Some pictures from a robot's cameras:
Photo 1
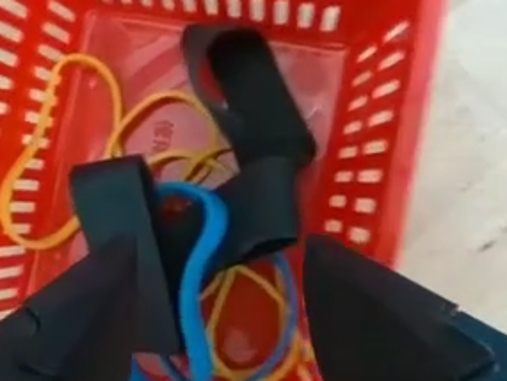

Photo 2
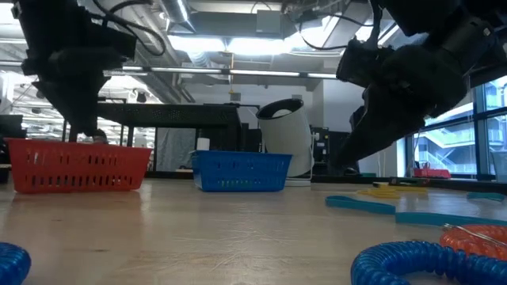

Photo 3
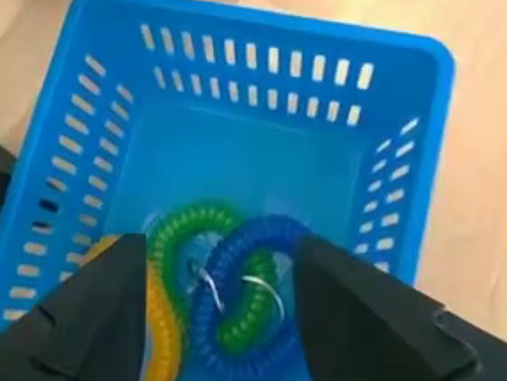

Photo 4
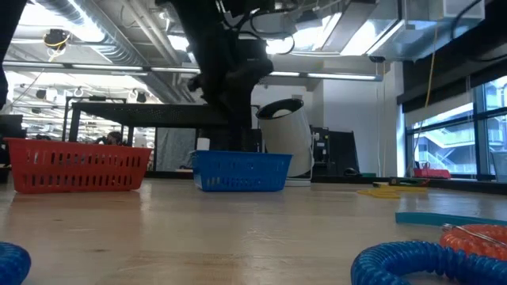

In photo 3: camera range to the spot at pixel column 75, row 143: 7.3 inches.
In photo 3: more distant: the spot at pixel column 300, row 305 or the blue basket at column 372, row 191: The blue basket at column 372, row 191.
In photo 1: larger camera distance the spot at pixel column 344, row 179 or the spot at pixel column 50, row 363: The spot at pixel column 344, row 179.
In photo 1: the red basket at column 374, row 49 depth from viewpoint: 6.1 inches.
